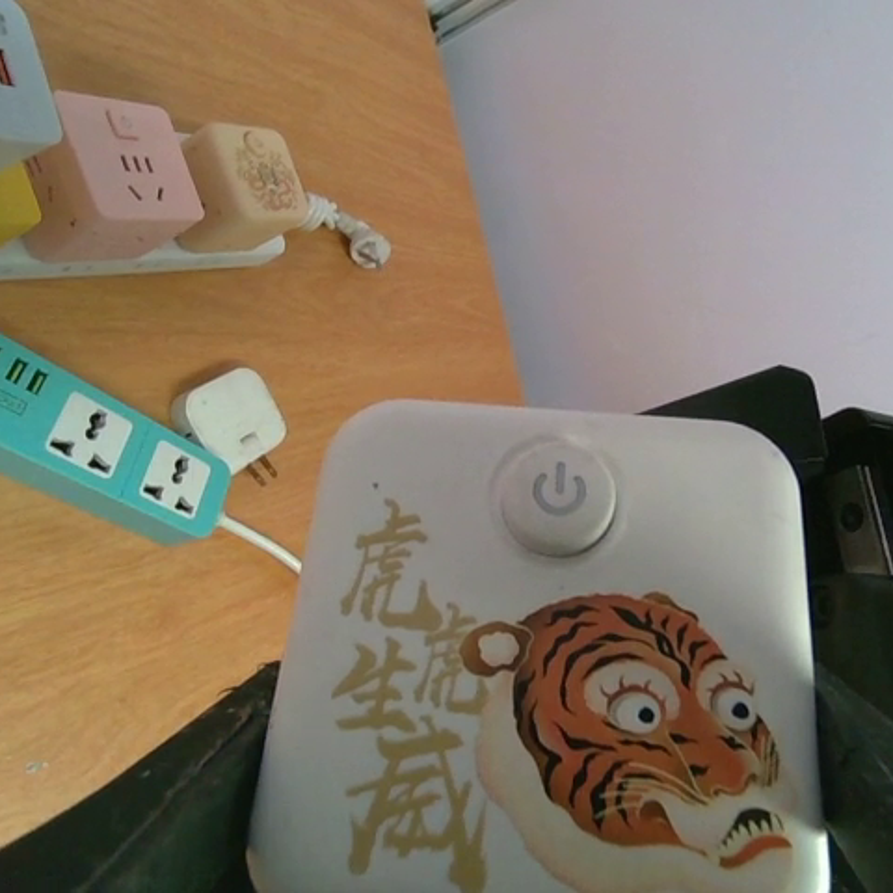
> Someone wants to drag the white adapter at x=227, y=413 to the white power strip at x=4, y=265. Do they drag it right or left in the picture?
left
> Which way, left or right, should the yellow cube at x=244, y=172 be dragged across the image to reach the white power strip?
left
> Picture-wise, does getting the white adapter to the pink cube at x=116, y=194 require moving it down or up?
up
